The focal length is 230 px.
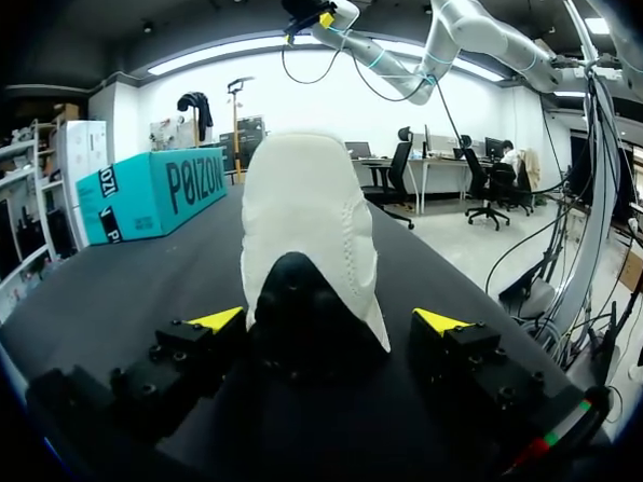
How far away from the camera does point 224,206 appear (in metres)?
0.530

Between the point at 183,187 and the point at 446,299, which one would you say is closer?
the point at 446,299

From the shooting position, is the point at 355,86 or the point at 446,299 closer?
the point at 446,299

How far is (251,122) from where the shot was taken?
99.22 inches

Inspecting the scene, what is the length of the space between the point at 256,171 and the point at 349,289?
0.060m

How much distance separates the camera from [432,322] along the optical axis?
0.085 meters

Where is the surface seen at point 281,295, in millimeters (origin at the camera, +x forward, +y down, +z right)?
(81, 20, -15)

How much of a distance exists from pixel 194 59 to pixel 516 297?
416.2 cm

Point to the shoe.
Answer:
[304,211]

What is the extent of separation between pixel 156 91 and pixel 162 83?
15.2cm

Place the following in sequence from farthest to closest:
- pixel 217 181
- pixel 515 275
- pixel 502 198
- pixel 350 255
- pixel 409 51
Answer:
pixel 409 51
pixel 502 198
pixel 515 275
pixel 217 181
pixel 350 255

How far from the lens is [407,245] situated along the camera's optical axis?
10.64 inches

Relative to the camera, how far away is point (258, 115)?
2.549 m

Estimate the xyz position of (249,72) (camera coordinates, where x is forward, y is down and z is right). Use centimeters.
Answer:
(251.9, -243.0, -106.0)

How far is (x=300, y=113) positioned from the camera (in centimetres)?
283.0

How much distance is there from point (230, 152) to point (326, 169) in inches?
117.67

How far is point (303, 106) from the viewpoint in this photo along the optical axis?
2791 mm

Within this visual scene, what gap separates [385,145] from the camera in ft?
10.233
